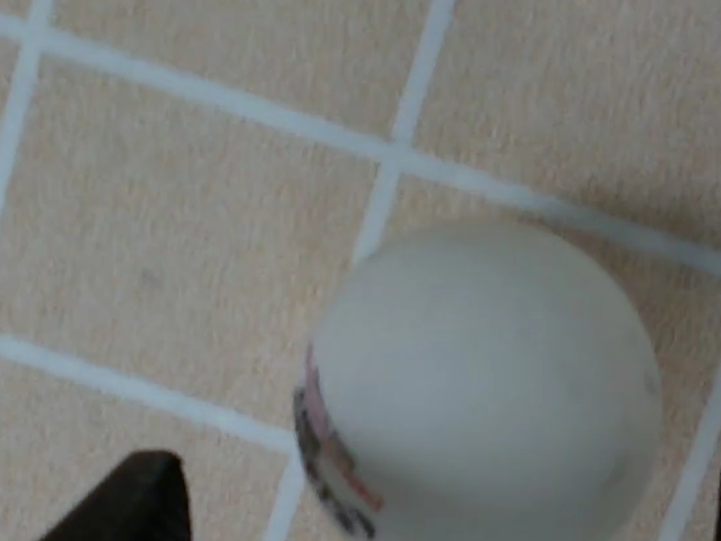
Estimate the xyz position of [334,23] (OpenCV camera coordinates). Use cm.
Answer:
(-0.3, -3.0, 14.6)

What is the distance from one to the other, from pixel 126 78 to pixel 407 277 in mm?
52

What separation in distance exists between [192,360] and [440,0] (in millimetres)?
56

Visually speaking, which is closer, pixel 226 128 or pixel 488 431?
pixel 488 431

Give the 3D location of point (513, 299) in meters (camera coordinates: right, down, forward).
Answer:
(0.015, 0.003, 0.117)

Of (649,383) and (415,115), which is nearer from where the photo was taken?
(649,383)

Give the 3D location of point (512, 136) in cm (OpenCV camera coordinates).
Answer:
(1.9, -1.7, 14.6)

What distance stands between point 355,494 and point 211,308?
0.045m

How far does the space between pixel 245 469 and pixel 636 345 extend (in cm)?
6.0

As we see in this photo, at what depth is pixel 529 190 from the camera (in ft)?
0.481

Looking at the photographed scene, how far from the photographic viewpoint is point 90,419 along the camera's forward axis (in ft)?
0.525

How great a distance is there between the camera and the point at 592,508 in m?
0.118

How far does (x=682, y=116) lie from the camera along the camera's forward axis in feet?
0.467

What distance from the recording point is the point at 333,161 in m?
0.149

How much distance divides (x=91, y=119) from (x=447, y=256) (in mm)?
56

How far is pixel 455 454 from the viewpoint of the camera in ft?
0.376

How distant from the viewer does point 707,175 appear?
0.470ft

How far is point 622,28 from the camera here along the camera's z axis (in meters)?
0.141

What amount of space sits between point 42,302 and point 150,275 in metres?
0.015

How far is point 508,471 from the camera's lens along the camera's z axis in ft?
0.377

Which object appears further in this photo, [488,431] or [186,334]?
[186,334]
